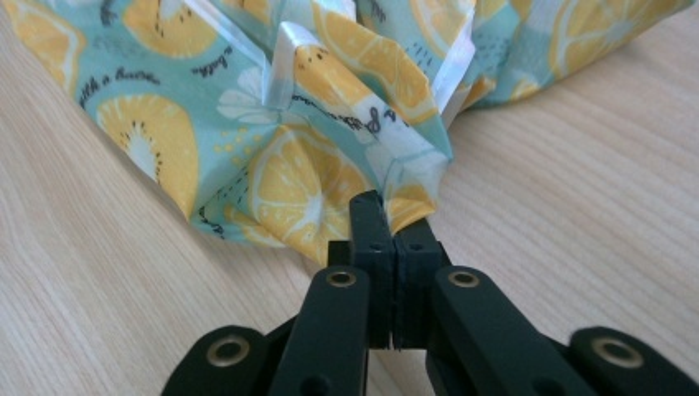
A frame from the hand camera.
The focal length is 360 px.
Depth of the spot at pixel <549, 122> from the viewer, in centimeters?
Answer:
14
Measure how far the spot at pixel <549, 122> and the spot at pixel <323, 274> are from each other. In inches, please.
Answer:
5
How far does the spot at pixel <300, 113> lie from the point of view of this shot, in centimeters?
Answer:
11
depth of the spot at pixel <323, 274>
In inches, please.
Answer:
3
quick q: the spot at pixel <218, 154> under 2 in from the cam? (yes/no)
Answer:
No.
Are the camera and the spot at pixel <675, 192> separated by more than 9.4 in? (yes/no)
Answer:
No.
